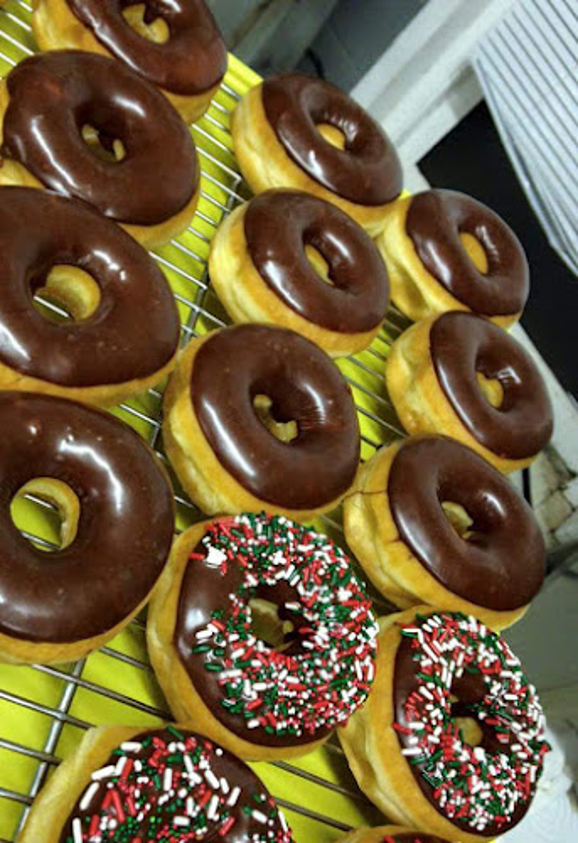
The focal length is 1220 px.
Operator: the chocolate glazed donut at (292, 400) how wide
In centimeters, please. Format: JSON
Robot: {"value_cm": 8.4}
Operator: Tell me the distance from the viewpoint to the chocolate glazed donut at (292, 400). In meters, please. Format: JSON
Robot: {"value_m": 0.519}
